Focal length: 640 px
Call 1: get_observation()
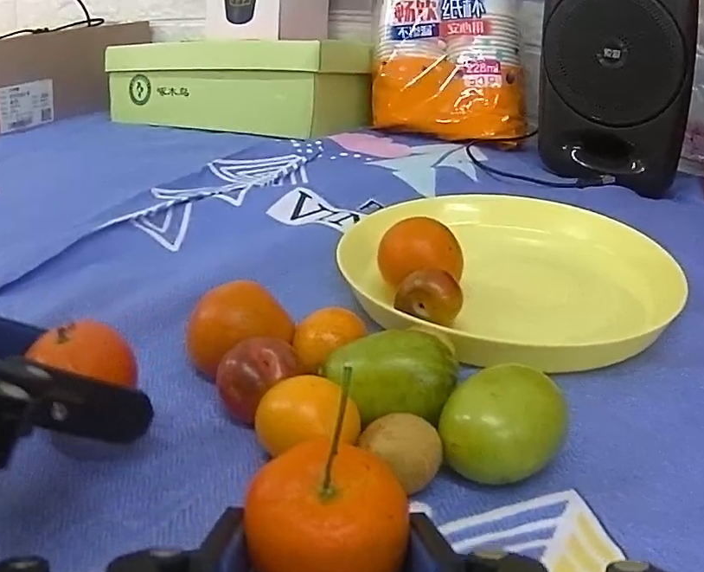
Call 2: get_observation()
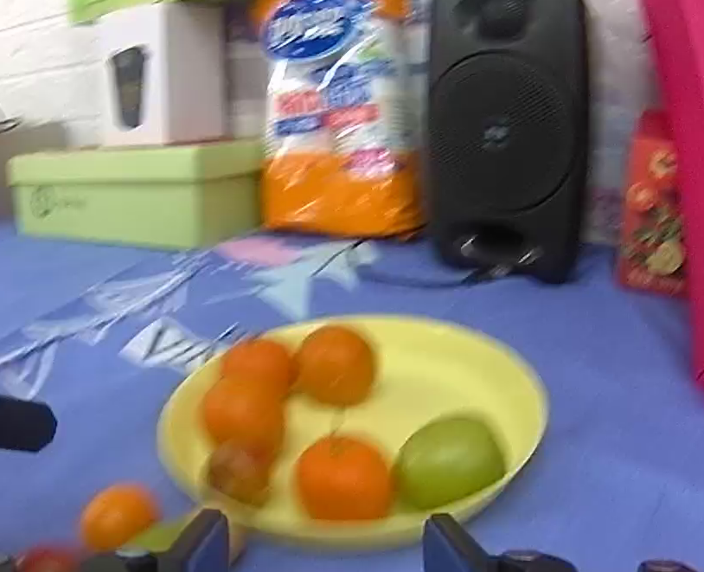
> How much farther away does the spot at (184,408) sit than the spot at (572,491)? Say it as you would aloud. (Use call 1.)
four centimetres
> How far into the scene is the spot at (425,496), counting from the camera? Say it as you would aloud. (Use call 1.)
twenty-one centimetres
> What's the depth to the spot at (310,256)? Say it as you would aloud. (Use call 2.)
fifty-seven centimetres
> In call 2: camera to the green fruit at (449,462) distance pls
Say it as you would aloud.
twenty-five centimetres
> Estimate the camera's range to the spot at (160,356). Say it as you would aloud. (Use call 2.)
forty centimetres
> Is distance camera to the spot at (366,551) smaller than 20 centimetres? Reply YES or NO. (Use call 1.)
YES
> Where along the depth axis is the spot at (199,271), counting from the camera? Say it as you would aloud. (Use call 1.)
thirty-six centimetres
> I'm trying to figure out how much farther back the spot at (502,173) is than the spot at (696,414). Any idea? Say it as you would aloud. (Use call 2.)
sixteen centimetres
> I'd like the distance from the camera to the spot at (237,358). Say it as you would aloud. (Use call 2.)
thirty-four centimetres
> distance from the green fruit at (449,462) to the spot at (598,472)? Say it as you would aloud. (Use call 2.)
nine centimetres
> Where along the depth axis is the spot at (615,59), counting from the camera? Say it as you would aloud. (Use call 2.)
fifty-four centimetres
